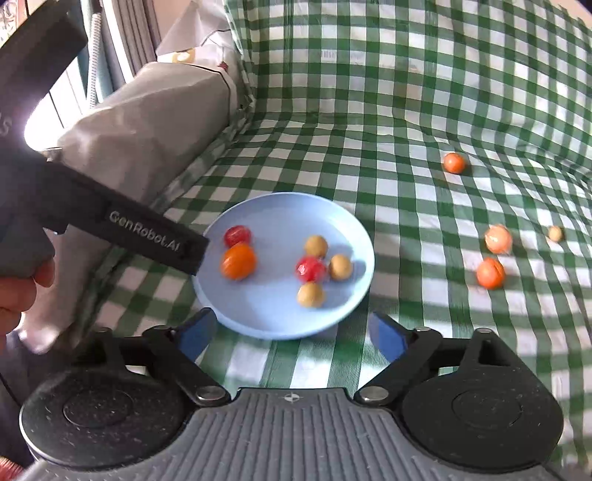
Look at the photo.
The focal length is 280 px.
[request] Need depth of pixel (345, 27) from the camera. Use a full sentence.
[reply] Pixel (345, 27) appears at a camera distance of 42.6 centimetres.
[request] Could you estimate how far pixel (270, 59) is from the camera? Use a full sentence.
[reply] The depth at pixel (270, 59) is 50.5 centimetres.
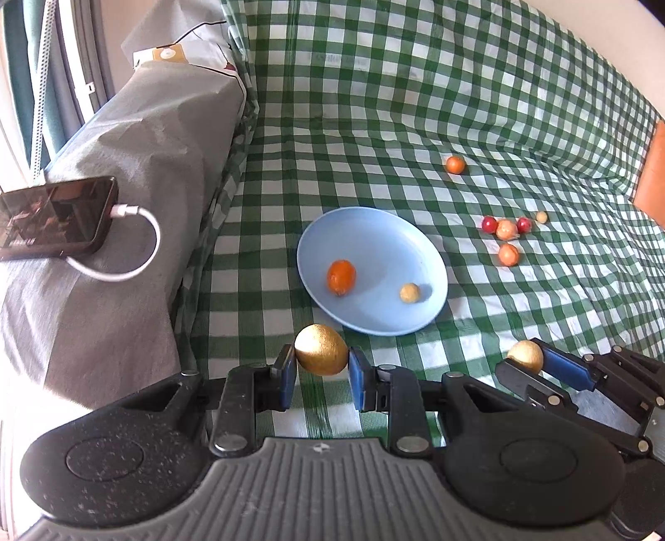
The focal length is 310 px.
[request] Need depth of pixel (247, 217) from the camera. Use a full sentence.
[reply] Pixel (247, 217) appears at a camera distance of 42.8 centimetres.
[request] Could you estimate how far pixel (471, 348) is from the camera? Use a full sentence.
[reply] The depth at pixel (471, 348) is 35.8 centimetres.
